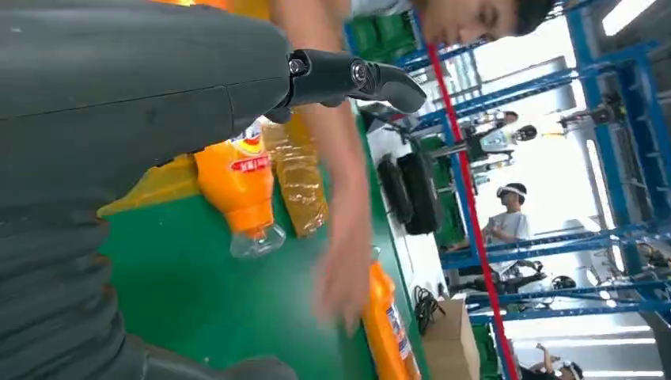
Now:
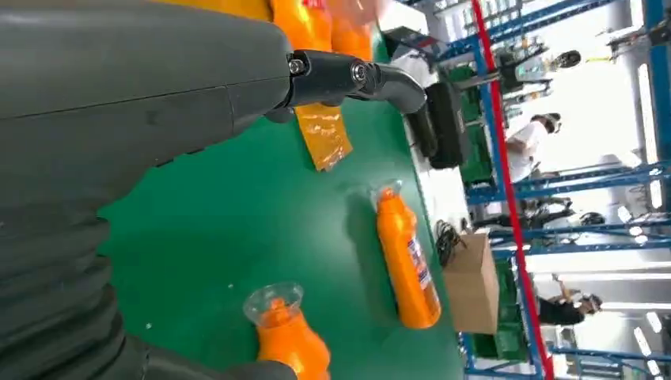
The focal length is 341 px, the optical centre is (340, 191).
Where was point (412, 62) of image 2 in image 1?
[387, 134]
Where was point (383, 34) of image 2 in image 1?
[360, 109]
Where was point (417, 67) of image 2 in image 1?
[391, 140]
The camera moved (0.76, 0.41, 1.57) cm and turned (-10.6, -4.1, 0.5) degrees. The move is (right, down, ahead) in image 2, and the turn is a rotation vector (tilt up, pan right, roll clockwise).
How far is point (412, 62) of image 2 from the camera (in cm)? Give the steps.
Same point in image 1: (387, 134)
Lens distortion: small
Without the rotation = (387, 134) rotated by (10.6, 4.1, -0.5) degrees = (414, 64)
Disparity in x = 414 - 412 = 2 px, too small to triangulate
Depth by eye ~ 95.1 cm
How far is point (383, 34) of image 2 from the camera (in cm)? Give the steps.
Same point in image 1: (360, 109)
Lens distortion: small
Without the rotation = (360, 109) rotated by (10.6, 4.1, -0.5) degrees = (386, 37)
Disparity in x = 386 - 383 = 3 px, too small to triangulate
Depth by eye ~ 79.7 cm
